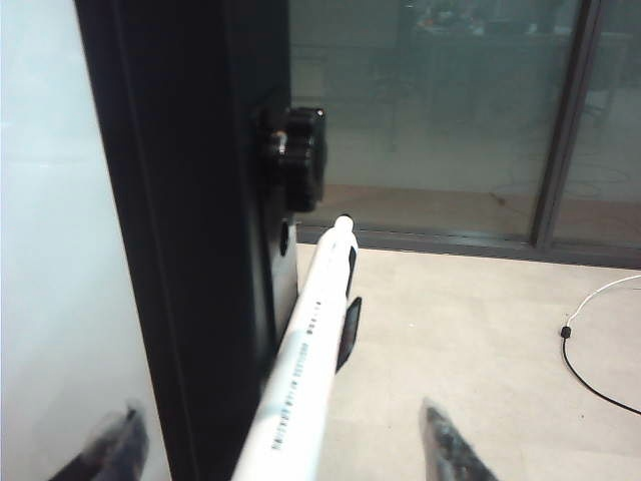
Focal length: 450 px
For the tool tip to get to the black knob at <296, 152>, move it 0.3 cm right, 4.9 cm up and 2.5 cm forward.
